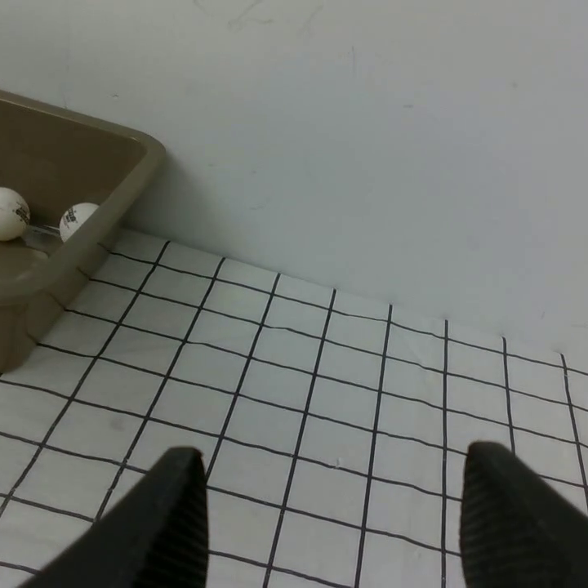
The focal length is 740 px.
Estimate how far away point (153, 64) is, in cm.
52.9
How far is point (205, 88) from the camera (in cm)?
53.2
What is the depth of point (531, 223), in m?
0.546
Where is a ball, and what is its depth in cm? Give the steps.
Location: (0, 213)
Edge pixels: (0, 187), (0, 240)
Span in the image = 240 - 187 = 53 px
Actual span ≈ 3.9 cm
Depth = focal length × actual span / span in the image = 740 × 3.9 / 53 = 54.5 cm
